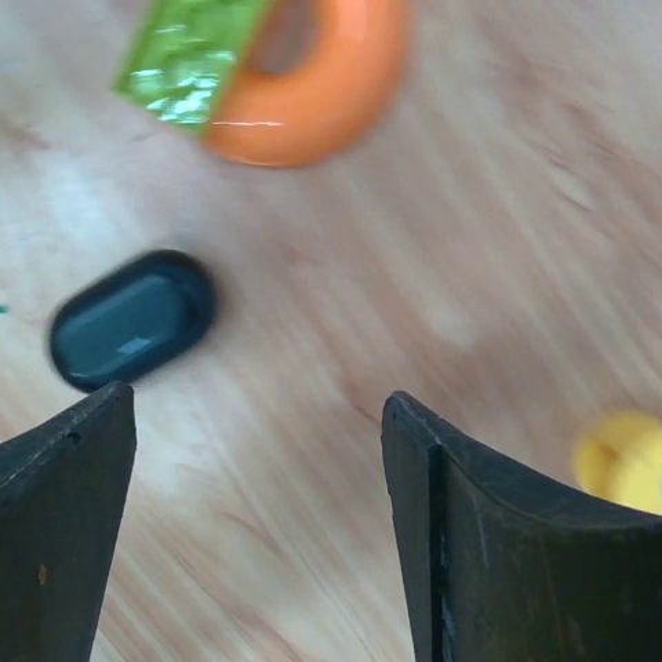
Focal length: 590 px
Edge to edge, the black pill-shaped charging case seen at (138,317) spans 4 cm.
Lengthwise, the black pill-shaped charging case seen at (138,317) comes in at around 6 cm.
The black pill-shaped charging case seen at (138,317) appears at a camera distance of 21 cm.
